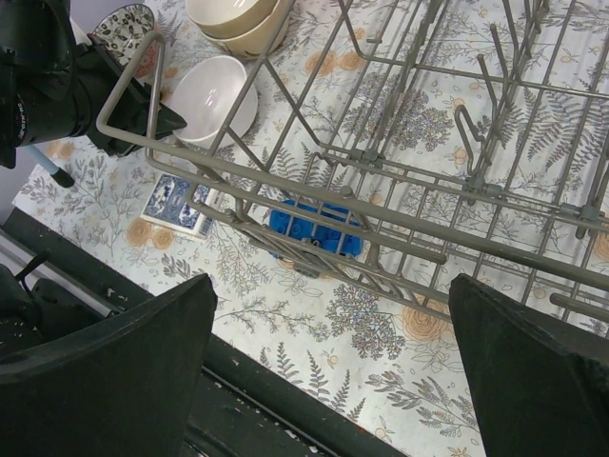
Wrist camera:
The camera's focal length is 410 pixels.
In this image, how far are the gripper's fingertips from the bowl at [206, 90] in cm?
43.3 cm
